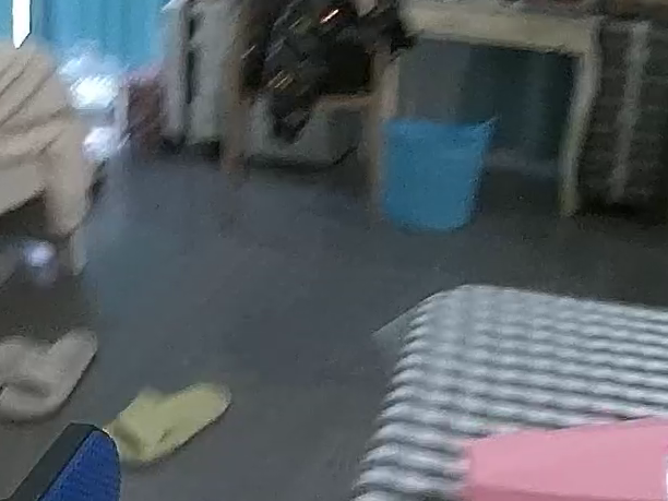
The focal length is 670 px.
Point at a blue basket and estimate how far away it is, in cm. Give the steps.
Location: (431, 160)
Endpoints: (383, 173), (480, 176)
Size in the image = sqrt((480 - 383)**2 + (176 - 173)**2) = 97 px
Real size ~ 29.6 cm
Distance from the camera = focal length * real size / size in the image = 670 * 29.6 / 97 = 204.5 cm
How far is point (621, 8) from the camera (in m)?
2.151
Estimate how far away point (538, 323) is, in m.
0.468
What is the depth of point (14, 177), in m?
1.309
